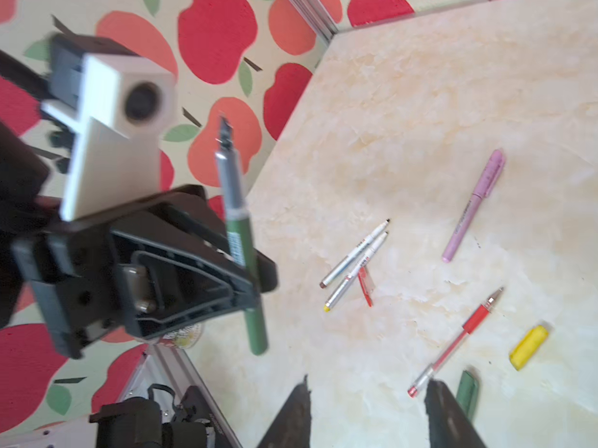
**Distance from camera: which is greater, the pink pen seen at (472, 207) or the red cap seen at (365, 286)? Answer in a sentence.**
Of the two, the pink pen seen at (472, 207) and the red cap seen at (365, 286), the farther is the red cap.

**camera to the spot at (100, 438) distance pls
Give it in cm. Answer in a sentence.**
In this image, the depth of the spot at (100, 438) is roughly 42.2 cm.

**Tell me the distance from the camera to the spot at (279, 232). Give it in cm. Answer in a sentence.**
The distance between the camera and the spot at (279, 232) comes out to 59.7 cm.

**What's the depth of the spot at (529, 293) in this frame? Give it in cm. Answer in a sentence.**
The distance between the camera and the spot at (529, 293) comes out to 26.9 cm.

